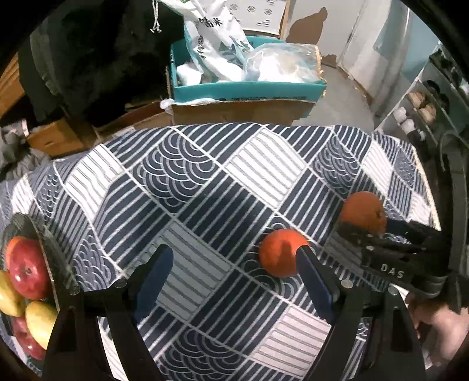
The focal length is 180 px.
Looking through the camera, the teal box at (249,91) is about 12.1in away.
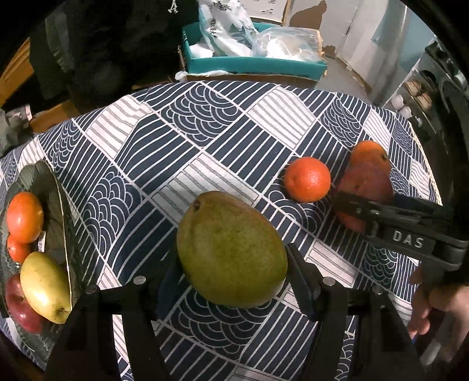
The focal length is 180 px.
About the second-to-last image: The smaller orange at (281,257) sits 5.4in from the camera.
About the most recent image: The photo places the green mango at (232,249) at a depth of 3.2in.
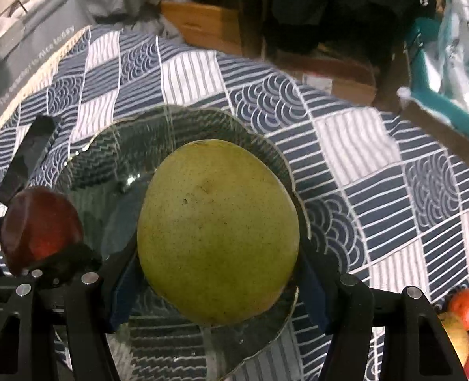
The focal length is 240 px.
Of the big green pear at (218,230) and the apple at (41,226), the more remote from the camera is the apple.
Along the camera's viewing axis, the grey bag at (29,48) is 11.3in out.
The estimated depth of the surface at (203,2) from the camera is 23.4in.
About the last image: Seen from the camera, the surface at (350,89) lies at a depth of 20.3in.
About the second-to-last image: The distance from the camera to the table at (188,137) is 6.9in.
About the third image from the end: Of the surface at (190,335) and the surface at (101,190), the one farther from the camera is the surface at (101,190).
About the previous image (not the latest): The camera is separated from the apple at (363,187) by 5.3in.
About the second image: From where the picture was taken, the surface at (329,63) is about 42.3in away.
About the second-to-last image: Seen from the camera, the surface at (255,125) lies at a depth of 7.8in.
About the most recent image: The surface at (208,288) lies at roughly 3.1in from the camera.
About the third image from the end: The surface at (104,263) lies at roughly 4.9in from the camera.
